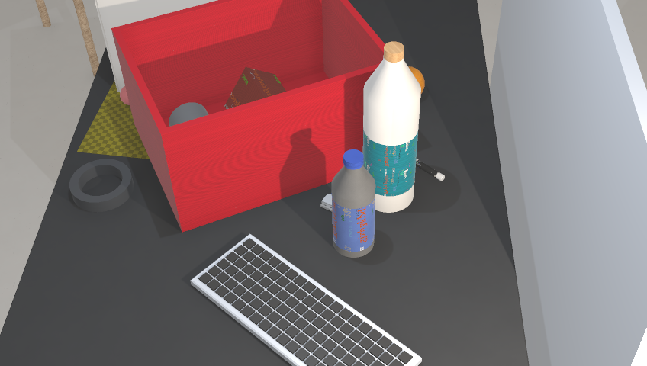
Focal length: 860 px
Operator: I need to know which of the point at column 43, row 253 and the point at column 471, row 10 is farther from the camera.
Robot: the point at column 471, row 10
Operator: I need to know which of the point at column 101, row 160 and the point at column 518, row 91 is farther from the camera.
Robot: the point at column 518, row 91
Operator: I need to know which of the point at column 211, row 101 and the keyboard at column 295, row 311 is farther from the camera.
Robot: the point at column 211, row 101
Operator: Less than 0.8 m between the lens and the bottle at column 391, row 130? Answer yes or no.
Robot: no
